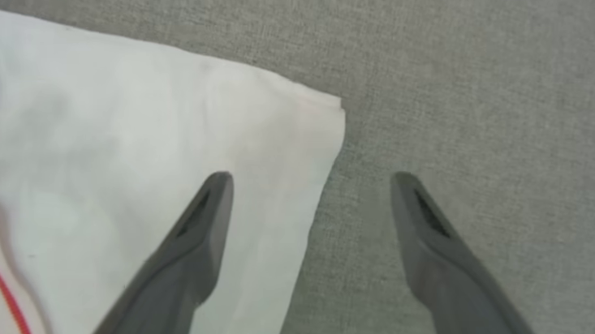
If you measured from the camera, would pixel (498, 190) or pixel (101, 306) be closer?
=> Pixel (101, 306)
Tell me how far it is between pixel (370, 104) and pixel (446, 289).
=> 0.094 meters
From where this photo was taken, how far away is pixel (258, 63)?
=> 0.147 meters
